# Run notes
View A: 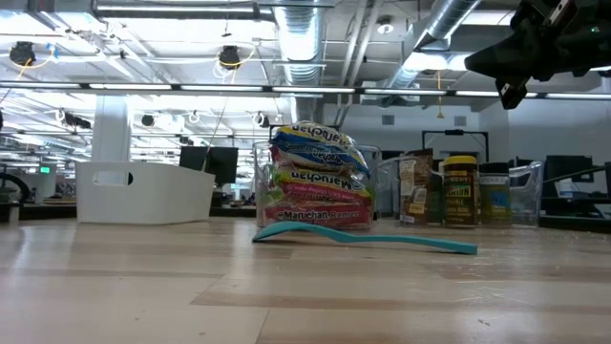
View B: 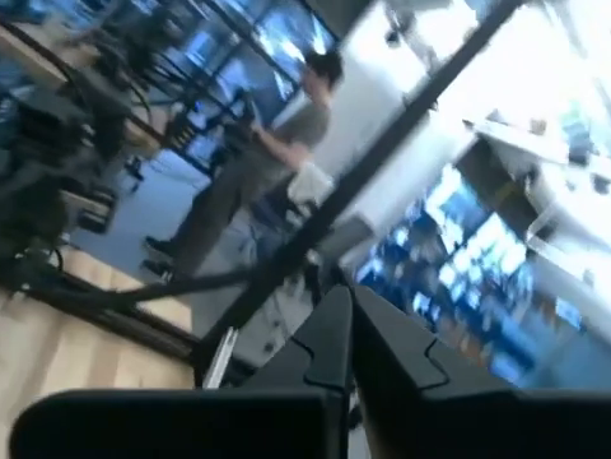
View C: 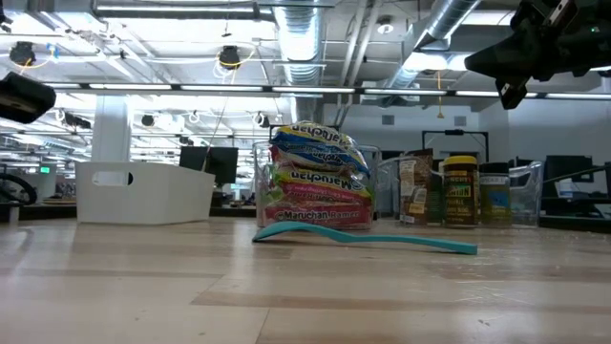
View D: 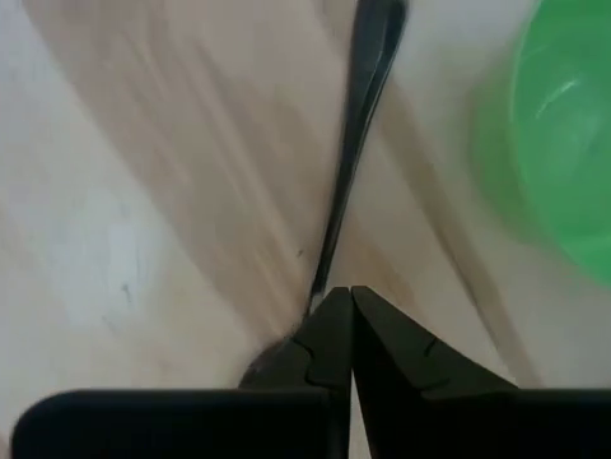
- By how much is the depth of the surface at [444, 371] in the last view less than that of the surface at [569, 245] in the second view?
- 14 feet
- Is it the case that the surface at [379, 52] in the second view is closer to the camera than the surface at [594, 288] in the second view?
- yes
